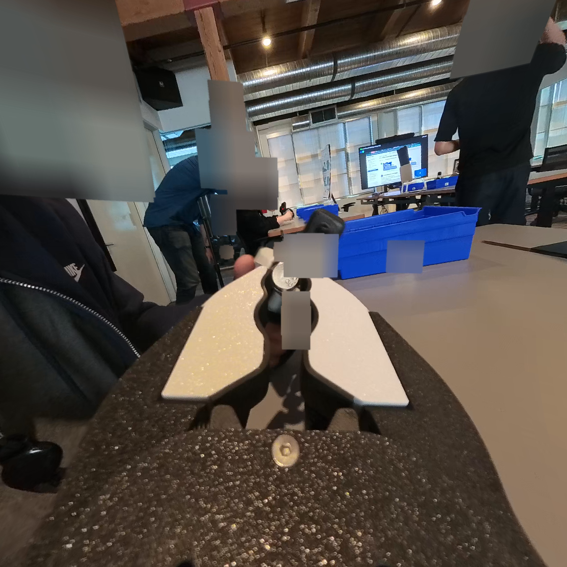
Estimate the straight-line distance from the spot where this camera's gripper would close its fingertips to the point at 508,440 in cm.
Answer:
19.3

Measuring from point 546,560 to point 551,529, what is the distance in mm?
16

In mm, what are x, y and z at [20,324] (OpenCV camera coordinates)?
(-223, 35, 202)

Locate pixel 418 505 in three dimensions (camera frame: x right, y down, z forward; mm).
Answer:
(25, 40, 43)

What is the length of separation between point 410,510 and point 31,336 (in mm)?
292

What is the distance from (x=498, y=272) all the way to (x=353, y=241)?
25.0 centimetres

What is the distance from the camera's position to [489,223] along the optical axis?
4.785 feet

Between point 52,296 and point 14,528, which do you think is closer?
point 14,528

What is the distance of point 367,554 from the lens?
0.125 feet

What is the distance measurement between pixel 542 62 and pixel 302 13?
347.6 centimetres

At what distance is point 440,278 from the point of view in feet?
1.418

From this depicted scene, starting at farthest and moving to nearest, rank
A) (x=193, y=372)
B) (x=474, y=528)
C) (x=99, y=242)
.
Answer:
1. (x=99, y=242)
2. (x=193, y=372)
3. (x=474, y=528)

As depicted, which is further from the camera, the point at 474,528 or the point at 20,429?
the point at 20,429

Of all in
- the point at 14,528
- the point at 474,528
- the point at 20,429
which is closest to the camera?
the point at 474,528

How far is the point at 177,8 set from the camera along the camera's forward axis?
2.241 m

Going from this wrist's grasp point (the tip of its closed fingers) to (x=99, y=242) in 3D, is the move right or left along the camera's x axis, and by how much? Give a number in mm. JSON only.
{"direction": "left", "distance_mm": 587}

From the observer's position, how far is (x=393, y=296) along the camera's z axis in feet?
1.326

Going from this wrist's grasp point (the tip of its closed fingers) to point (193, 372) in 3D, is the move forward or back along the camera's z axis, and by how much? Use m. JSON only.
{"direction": "back", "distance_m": 0.076}

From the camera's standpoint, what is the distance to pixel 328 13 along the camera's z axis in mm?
3245

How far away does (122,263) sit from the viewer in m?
2.382

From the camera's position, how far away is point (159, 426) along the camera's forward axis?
0.185 ft

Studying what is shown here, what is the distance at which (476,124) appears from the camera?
4.199 feet

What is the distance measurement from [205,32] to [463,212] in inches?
123.72

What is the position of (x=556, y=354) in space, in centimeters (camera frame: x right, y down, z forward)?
(25.7, 6.7, 22.4)

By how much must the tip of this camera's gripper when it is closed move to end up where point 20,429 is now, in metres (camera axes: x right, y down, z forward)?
(-0.213, 0.126, 0.047)

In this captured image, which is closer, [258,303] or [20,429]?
[258,303]

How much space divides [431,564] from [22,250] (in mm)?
329
